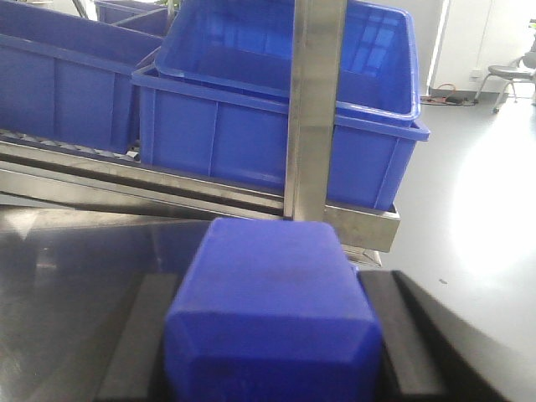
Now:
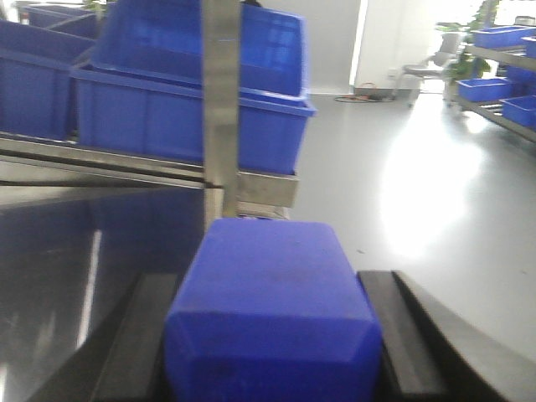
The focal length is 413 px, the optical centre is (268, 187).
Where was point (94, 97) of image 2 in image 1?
[158, 108]
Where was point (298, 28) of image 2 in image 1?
[403, 26]
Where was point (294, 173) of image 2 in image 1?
[393, 210]
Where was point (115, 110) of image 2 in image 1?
[182, 124]
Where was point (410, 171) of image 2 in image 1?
[498, 186]
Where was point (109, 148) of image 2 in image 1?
[172, 168]
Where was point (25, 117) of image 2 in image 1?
[83, 128]
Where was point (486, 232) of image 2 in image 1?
out of view
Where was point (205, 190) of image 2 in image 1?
hidden
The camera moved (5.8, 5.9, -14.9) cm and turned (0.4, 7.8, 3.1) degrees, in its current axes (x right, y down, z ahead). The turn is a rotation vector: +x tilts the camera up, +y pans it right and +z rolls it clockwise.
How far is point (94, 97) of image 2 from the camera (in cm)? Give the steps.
Same point in image 1: (158, 108)
Lens distortion: small
With the camera's turn undone = (158, 108) rotated by (-0.4, -7.8, -3.1) degrees = (91, 115)
Disparity in y = 115 - 97 = 18 px
Pixels from centre = 115 - 187 = -72 px
Depth = (focal length * move down - pixels from centre * move ahead) / disparity = (413 * 5.9 - (-72) * (-14.9)) / 18 = (2436.7 - 1072.8) / 18 = 1363.9 / 18 = 75.8 cm
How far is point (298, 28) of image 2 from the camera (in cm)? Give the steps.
Same point in image 1: (403, 26)
Lens distortion: small
With the camera's turn undone = (403, 26) rotated by (-0.4, -7.8, -3.1) degrees = (334, 29)
Disparity in x = 334 - 298 = 36 px
Pixels from centre = 334 - 268 = 66 px
Depth = (focal length * move right - pixels from centre * move ahead) / disparity = (413 * 5.8 - 66 * (-14.9)) / 36 = (2395.4 - (-983.4)) / 36 = 3378.8 / 36 = 93.9 cm
